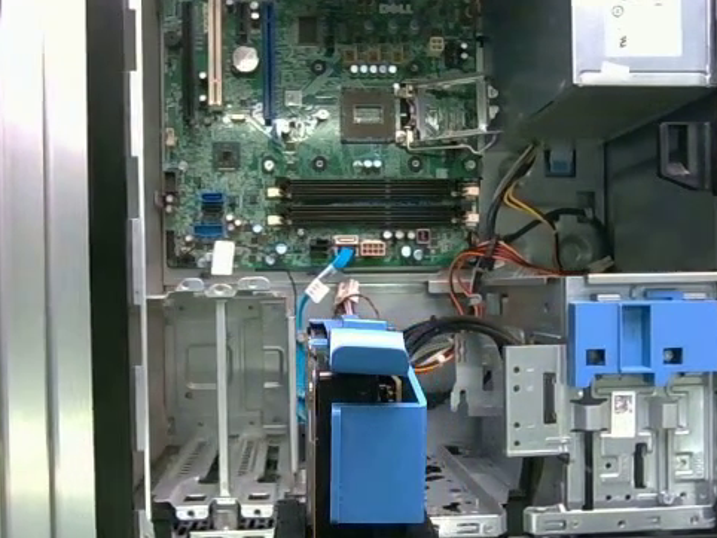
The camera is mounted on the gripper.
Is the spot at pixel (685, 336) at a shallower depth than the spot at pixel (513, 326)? yes
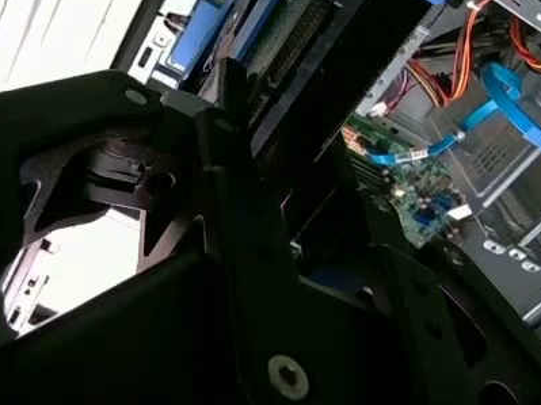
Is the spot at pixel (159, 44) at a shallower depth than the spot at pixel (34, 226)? no
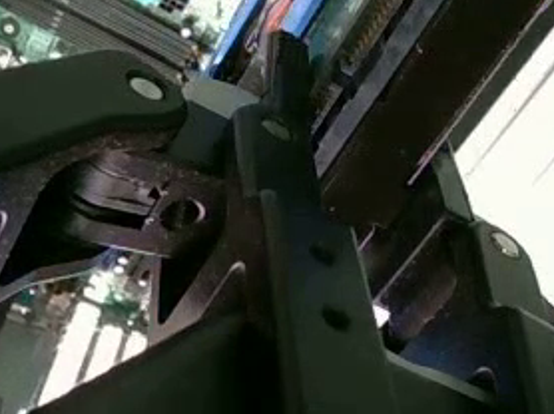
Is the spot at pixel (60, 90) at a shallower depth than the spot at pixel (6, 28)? yes
